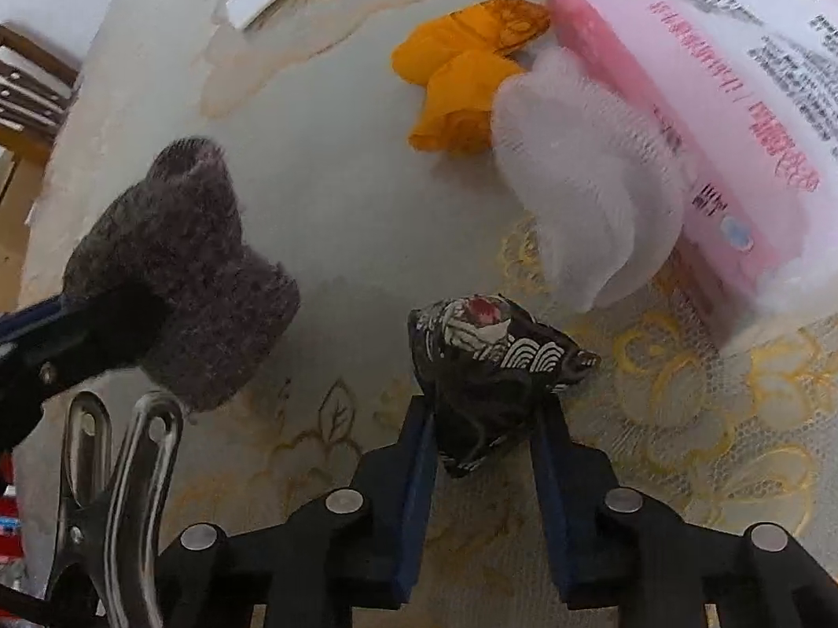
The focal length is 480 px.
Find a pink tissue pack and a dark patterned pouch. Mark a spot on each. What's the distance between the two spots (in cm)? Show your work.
Pink tissue pack: at (761, 71), depth ≈ 8.7 cm
Dark patterned pouch: at (494, 362), depth ≈ 10.3 cm
Offset in the image plane ≈ 8.7 cm
Depth offset = 10.3 - 8.7 = 1.6 cm
Straight-line distance = sqrt(offset in the image plane^2 + depth offset^2) = sqrt(8.7^2 + 1.6^2) = 8.8 cm
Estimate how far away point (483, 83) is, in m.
0.149
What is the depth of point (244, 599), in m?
0.062
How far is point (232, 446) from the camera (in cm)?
15.8
